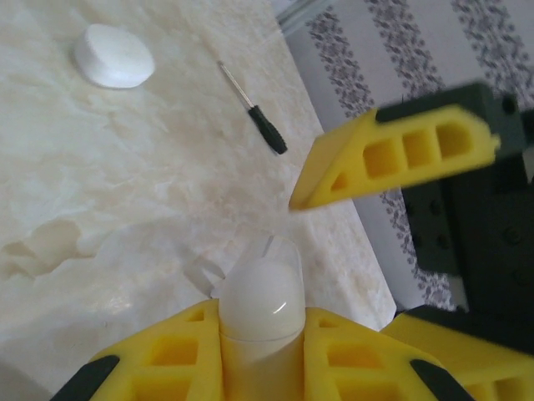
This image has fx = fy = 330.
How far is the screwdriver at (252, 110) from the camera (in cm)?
42.8
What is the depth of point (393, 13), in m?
0.68
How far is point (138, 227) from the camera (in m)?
0.23
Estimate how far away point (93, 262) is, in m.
0.19
